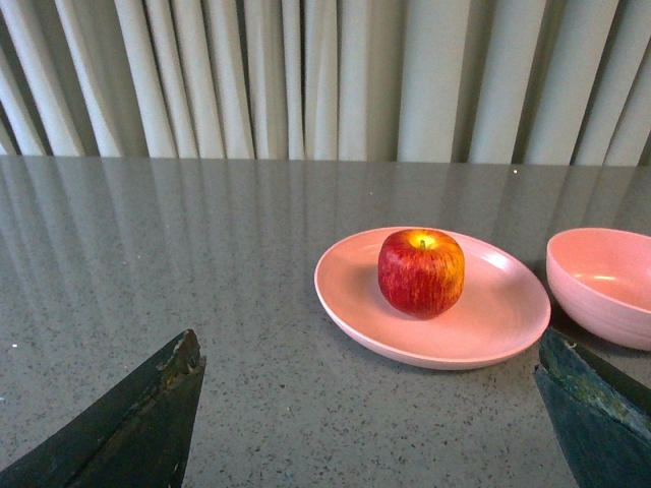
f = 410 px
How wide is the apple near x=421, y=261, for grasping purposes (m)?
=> 0.066 meters wide.
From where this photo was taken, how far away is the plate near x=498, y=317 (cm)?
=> Approximately 34.1 centimeters.
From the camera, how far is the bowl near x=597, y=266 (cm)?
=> Its depth is about 37.8 centimeters.
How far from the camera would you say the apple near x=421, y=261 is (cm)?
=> About 30.2 centimeters.
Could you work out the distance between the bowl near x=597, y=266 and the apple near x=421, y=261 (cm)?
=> Best guess: 19.9 centimeters.
